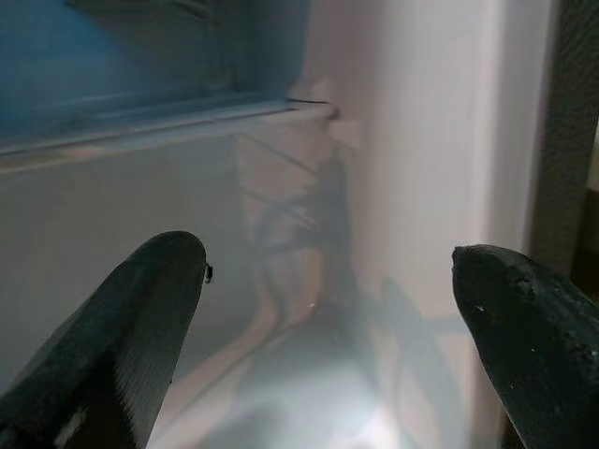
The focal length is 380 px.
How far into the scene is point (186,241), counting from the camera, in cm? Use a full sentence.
Measured from the camera, point (186,241) is 9.1 cm away.

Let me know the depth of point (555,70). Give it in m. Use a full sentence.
The camera is separated from point (555,70) by 0.114 m.

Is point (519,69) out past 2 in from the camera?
Yep

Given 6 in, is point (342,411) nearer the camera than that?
Nope

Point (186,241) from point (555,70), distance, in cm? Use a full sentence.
The direct distance between point (186,241) and point (555,70) works out to 11.8 cm.

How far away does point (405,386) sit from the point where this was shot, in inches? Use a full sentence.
From the lens, point (405,386) is about 8.8 in away.

